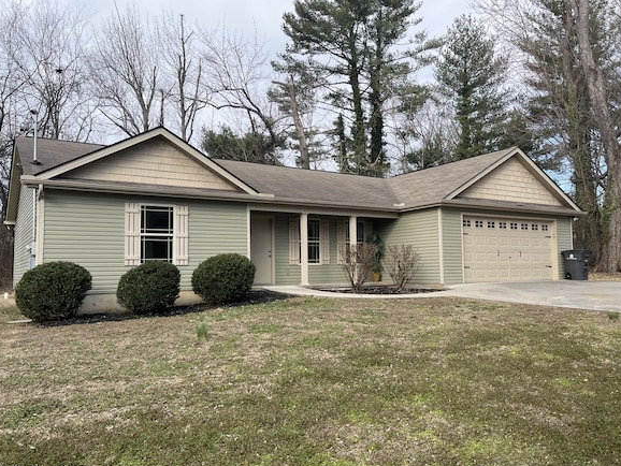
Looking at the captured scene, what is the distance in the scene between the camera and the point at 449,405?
375cm

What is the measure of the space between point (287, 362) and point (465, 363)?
191cm

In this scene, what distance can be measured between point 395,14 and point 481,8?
20.2 ft

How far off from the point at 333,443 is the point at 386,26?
26.3 m

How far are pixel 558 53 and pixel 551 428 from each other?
24025 millimetres

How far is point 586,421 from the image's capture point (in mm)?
3427

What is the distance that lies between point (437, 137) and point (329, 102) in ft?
22.7

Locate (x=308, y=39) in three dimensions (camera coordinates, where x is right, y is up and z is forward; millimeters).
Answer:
(-80, 10997, 26313)

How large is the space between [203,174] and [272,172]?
4.37 metres

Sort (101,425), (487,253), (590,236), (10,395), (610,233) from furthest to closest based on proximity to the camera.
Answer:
(590,236)
(610,233)
(487,253)
(10,395)
(101,425)

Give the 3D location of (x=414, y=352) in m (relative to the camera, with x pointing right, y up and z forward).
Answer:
(1.20, -1.39, 5.30)

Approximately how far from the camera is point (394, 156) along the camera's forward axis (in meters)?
28.2

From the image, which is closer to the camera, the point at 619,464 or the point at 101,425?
the point at 619,464

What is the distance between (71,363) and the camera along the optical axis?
17.4 ft

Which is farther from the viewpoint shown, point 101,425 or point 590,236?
point 590,236

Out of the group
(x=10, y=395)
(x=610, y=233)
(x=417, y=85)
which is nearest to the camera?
(x=10, y=395)

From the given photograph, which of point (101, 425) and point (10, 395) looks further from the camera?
point (10, 395)

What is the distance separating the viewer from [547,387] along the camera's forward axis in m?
4.14

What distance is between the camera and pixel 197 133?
2683 cm

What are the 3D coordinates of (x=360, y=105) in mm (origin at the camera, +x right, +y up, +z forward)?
(2910, 7387, 26803)

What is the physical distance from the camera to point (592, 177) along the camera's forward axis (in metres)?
20.9

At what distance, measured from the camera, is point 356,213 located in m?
14.0

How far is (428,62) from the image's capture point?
2640 centimetres
